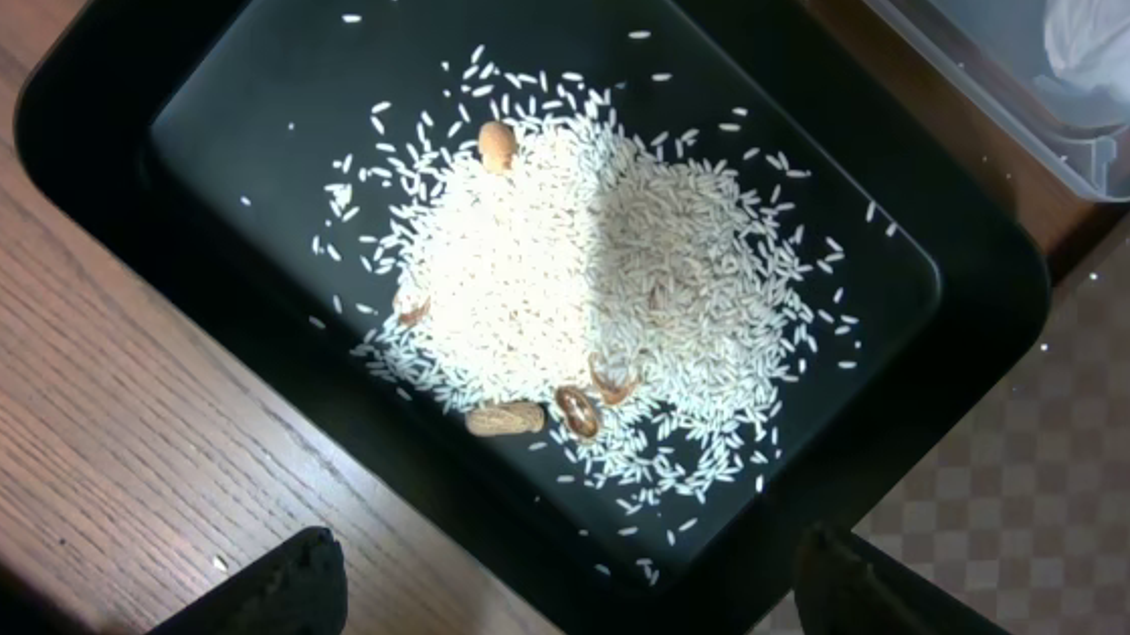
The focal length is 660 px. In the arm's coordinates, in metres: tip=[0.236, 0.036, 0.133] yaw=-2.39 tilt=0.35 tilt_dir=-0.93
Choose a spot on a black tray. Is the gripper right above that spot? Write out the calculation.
Black tray: at (207, 55)
Going straight down, the gripper lands at: (545, 381)
Offset right in the picture: about -0.115 m
Offset up in the picture: about 0.109 m
Picture right, in the arm's axes = (cos(yaw), sin(yaw)) = (cos(-2.39), sin(-2.39)) = (-0.731, -0.683)
Picture up, in the arm's axes = (-sin(yaw), cos(yaw)) = (0.683, -0.731)
Move = offset right * picture right + offset up * picture up = -0.115 * (-0.731, -0.683) + 0.109 * (0.683, -0.731) = (0.159, -0.001) m
Goal = tip + move = (0.236, 0.036) + (0.159, -0.001) = (0.395, 0.035) m
Distance to move = sqrt(0.159^2 + (-0.001)^2) = 0.159 m
Lined up (within 0.02 m)? 0.159 >= 0.02, so no
